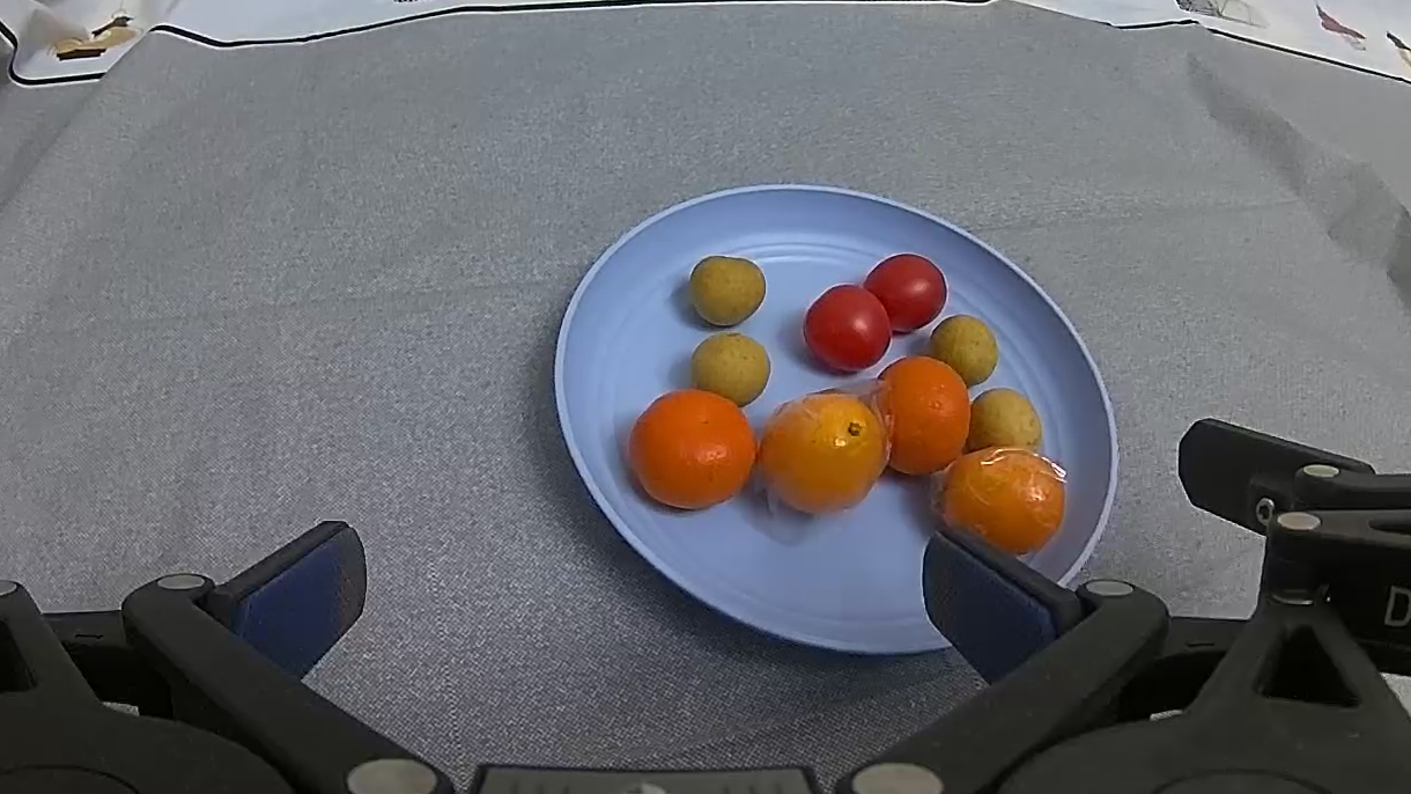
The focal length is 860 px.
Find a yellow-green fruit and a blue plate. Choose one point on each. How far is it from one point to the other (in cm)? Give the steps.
Yellow-green fruit: pixel (728, 367), depth: about 29.3 cm
Blue plate: pixel (824, 581), depth: about 26.2 cm
Difference across the image: about 7.3 cm
Depth difference = 29.3 - 26.2 = 3.1 cm
Total distance = sqrt(difference across the image^2 + depth difference^2) = sqrt(7.3^2 + 3.1^2) = 7.9 cm
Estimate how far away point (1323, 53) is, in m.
0.603
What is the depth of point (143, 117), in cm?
38.4
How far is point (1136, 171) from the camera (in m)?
0.428
